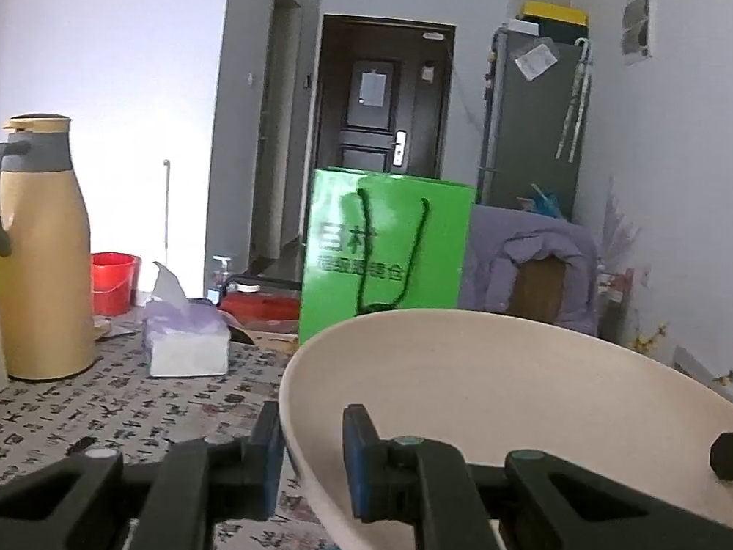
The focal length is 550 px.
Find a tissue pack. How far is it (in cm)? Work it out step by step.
Position in the image: (187, 339)
Edges: (142, 320), (226, 320)
Span in the image = 226 - 142 = 84 px
Physical span ≈ 11.4 cm
Distance = focal length · physical span / span in the image = 550 · 11.4 / 84 = 74.6 cm
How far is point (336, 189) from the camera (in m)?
0.61
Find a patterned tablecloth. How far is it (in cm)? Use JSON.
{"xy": [117, 416], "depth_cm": 58.2}
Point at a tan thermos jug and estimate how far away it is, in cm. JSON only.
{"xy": [44, 248], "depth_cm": 59.6}
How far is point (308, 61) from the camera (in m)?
4.70
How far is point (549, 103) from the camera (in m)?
2.94
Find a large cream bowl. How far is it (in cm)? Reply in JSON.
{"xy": [513, 402], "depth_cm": 22.4}
